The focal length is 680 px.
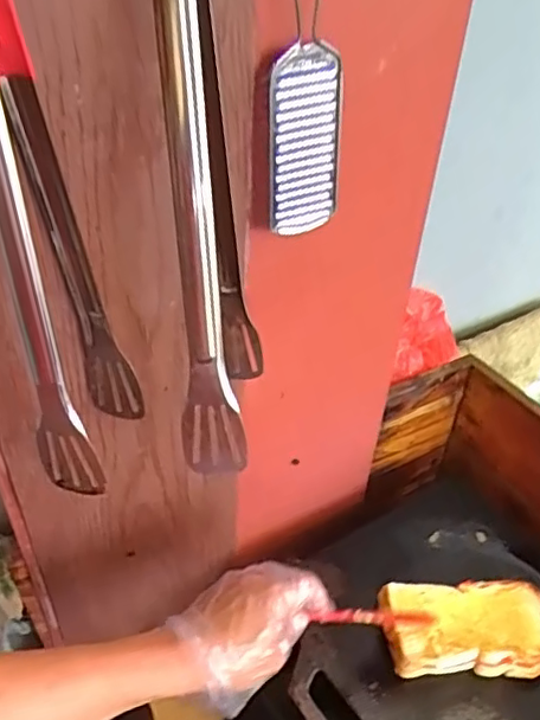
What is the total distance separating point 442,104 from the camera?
54.1 centimetres

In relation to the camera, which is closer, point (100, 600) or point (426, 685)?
point (426, 685)

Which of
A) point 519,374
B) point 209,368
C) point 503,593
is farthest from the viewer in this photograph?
point 519,374

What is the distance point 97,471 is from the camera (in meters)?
0.44

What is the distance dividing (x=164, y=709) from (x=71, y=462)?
41.0 cm

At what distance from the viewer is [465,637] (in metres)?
0.60

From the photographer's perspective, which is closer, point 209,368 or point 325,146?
point 209,368

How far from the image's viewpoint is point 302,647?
616 millimetres

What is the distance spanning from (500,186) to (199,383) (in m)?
0.52

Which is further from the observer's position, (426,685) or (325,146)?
(426,685)

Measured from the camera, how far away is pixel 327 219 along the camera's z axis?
20.44 inches

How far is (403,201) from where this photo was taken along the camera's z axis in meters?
0.57

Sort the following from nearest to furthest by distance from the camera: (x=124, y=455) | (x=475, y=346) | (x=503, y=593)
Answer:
(x=124, y=455), (x=503, y=593), (x=475, y=346)

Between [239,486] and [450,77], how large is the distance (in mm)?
404

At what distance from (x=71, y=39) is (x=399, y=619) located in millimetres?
497

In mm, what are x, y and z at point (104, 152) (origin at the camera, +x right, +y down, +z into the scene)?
(-93, -112, 415)

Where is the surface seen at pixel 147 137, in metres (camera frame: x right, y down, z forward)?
(-0.072, -0.127, 0.438)

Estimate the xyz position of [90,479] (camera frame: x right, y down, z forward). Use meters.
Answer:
(-0.118, 0.080, 0.445)

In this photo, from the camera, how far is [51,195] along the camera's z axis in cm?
43.1

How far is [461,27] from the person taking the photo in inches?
20.35

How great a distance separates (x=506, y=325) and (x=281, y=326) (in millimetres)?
469

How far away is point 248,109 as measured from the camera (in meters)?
0.46

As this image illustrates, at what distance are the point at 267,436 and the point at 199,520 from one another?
10.8 cm
